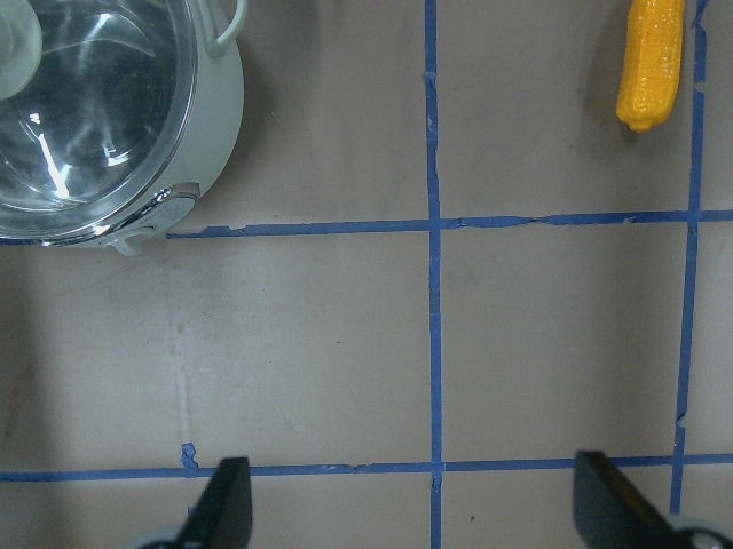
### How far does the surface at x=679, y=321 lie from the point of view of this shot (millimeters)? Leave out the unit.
498

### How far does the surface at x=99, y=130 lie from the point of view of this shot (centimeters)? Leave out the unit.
42.2

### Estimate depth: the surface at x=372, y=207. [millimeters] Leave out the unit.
487

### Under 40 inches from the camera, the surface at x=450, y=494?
yes

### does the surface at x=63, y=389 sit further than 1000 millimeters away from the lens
no

